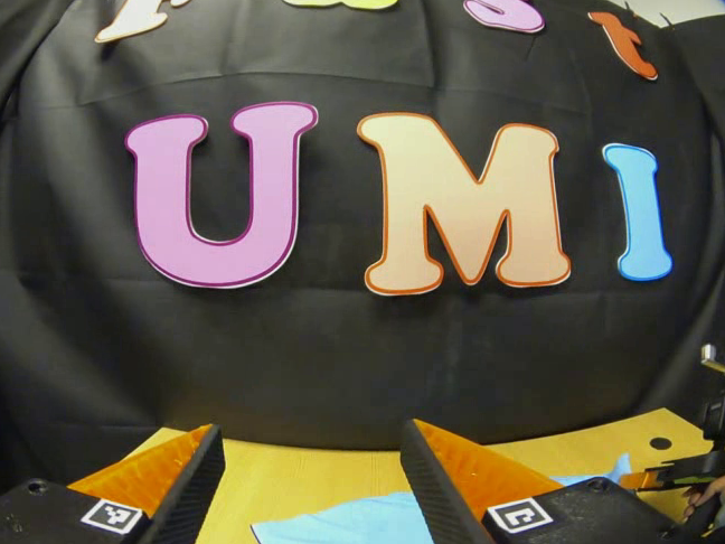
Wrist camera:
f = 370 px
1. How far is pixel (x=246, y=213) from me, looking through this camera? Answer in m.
Approximately 0.479 m.
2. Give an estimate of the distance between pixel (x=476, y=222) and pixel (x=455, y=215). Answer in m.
Approximately 0.032 m.
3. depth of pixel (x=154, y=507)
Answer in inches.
Approximately 2.6 in.
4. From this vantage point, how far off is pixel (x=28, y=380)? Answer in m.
Approximately 0.432 m.
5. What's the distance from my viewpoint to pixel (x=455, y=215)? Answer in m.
Approximately 0.494 m.
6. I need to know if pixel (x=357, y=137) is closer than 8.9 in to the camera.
No.
